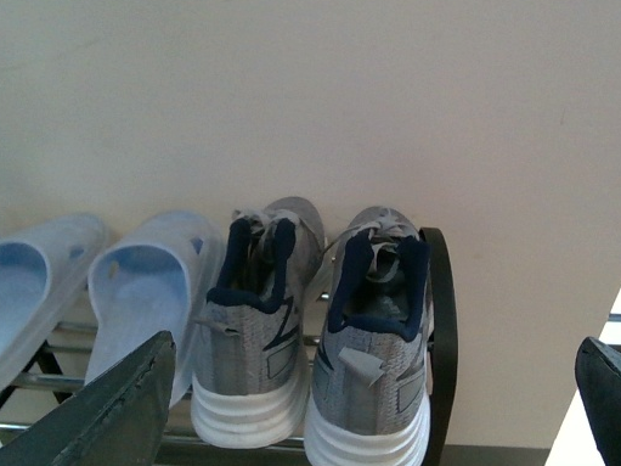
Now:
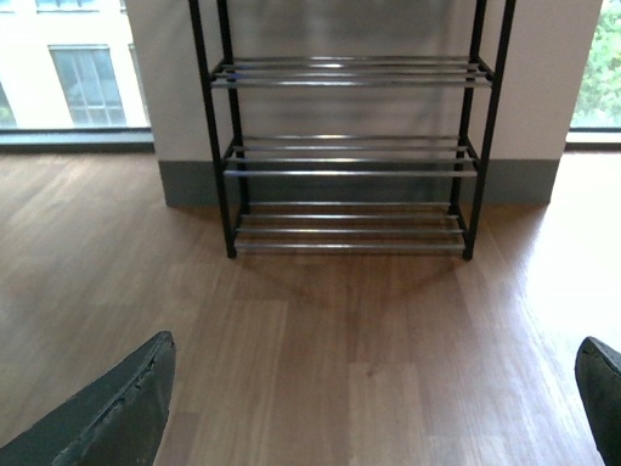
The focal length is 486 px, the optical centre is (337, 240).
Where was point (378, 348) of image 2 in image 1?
hidden
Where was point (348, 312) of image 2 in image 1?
hidden
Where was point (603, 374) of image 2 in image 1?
on the gripper
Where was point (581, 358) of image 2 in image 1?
on the gripper
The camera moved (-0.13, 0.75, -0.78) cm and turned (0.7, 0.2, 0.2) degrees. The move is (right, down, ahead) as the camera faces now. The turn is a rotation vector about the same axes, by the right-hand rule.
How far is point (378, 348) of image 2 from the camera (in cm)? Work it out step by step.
Same point in image 1: hidden, so can't triangulate
Depth ≈ 78.5 cm
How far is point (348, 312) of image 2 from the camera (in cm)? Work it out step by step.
Same point in image 1: hidden, so can't triangulate
Depth ≈ 86.0 cm
